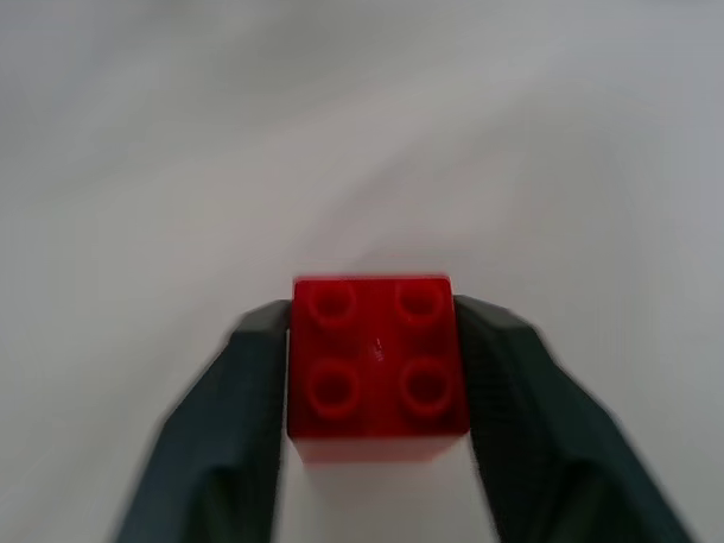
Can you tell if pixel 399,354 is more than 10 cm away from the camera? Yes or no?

no

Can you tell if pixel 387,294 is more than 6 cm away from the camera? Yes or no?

yes

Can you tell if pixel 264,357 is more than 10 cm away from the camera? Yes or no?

no

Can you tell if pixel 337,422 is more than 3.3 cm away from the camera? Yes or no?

yes

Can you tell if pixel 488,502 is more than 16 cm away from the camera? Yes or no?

no

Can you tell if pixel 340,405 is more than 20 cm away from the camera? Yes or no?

no

